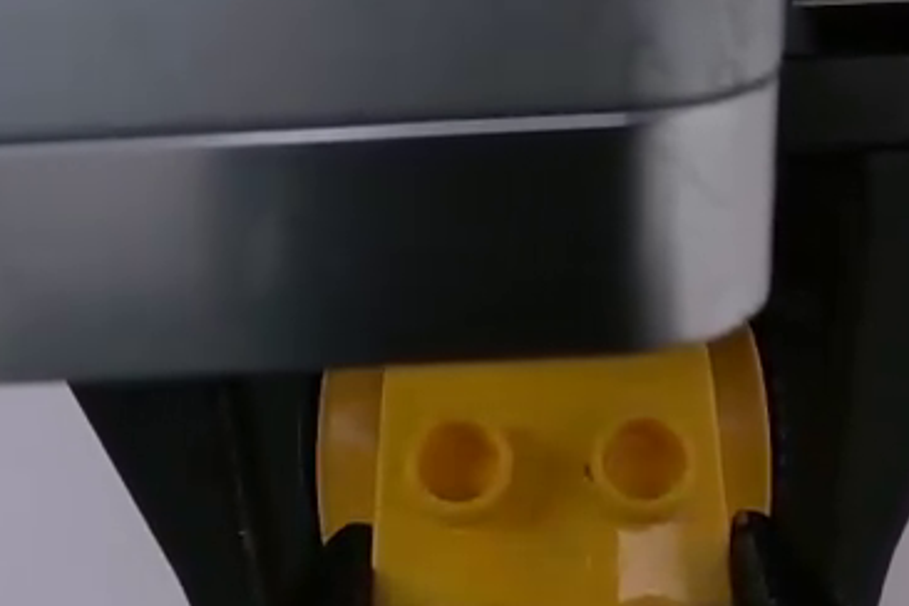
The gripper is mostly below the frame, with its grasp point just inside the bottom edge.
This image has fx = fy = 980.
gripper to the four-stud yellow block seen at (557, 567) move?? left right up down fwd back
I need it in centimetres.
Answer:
To bring the fingertips to the four-stud yellow block seen at (557, 567), the gripper must move 0.0 centimetres to the right, 0.8 centimetres up and 0.7 centimetres back.
